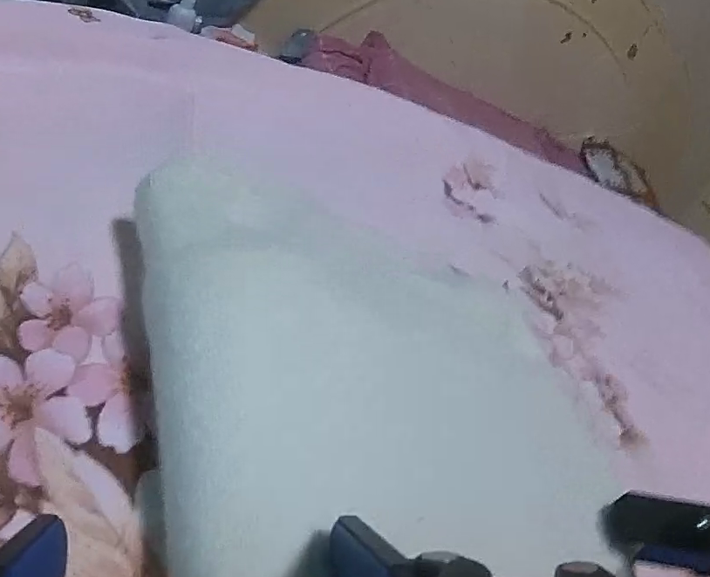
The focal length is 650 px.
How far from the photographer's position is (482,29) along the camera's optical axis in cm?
171.5

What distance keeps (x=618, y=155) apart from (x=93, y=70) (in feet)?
7.136

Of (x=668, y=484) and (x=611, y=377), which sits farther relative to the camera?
(x=611, y=377)

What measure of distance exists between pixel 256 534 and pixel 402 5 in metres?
1.665

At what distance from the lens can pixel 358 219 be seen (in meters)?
0.369

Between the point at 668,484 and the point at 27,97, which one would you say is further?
the point at 668,484

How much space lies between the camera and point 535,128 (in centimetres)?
199.8

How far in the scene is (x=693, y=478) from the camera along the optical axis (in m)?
0.383

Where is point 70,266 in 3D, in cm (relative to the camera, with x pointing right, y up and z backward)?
(-10.3, 1.0, -22.2)

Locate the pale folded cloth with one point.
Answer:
[340,376]

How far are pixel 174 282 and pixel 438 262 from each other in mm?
213

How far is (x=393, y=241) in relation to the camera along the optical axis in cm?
37.1

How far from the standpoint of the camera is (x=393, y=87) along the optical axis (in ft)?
5.127

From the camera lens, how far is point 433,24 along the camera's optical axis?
1.664m

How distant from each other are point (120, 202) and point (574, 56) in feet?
6.307

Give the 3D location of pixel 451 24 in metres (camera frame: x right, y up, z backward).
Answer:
(0.293, 0.723, -1.682)

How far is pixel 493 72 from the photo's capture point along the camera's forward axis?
1.824 metres

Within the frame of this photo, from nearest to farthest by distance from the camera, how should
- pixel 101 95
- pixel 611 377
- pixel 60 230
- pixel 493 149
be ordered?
1. pixel 60 230
2. pixel 101 95
3. pixel 611 377
4. pixel 493 149
